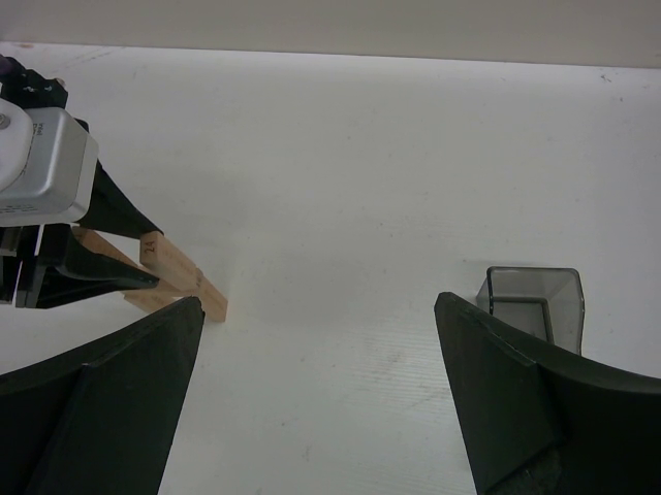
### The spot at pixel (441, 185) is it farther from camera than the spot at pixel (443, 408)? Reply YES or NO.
YES

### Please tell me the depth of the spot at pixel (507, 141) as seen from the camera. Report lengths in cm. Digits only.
51.1

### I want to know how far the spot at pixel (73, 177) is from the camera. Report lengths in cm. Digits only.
16.9

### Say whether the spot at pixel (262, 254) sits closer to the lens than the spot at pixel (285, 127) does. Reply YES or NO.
YES

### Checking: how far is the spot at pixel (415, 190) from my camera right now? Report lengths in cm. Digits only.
49.2

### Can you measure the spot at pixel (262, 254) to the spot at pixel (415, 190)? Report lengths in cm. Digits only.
19.7

